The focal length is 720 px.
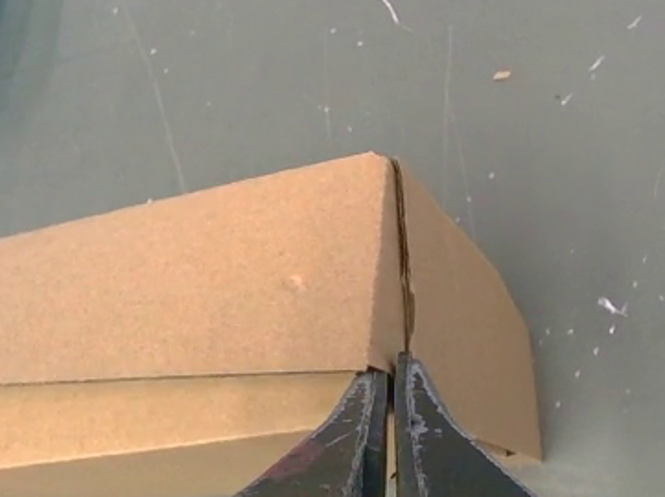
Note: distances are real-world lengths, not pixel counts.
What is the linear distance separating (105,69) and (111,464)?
0.359m

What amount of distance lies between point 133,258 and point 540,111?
23.2 centimetres

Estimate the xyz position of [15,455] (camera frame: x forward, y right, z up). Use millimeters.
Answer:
(199, -84, -55)

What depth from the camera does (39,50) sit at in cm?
53.5

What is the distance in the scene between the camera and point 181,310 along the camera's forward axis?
0.579ft

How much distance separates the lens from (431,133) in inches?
14.75

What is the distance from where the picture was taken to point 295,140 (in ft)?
1.352

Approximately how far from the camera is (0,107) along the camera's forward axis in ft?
1.758

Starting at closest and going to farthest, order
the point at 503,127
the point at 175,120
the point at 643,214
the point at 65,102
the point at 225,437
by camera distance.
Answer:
the point at 225,437 < the point at 643,214 < the point at 503,127 < the point at 175,120 < the point at 65,102

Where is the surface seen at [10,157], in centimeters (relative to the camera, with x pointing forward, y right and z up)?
(51.5, -21.7, 6.1)

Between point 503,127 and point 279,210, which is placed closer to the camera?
point 279,210

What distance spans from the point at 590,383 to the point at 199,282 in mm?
197

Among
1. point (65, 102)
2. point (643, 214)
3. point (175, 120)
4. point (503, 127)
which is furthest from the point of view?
point (65, 102)

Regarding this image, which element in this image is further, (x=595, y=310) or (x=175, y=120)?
(x=175, y=120)

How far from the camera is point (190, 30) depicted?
47.5 cm

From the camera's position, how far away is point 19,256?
8.49 inches

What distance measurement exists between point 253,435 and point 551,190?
220 mm

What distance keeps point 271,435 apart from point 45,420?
2.67 inches

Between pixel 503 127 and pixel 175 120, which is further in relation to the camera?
pixel 175 120

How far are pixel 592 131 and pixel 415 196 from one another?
0.185 metres

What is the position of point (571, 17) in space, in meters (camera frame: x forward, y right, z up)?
(0.358, 0.121, 0.117)

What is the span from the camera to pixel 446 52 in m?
0.385

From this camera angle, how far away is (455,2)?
392 millimetres
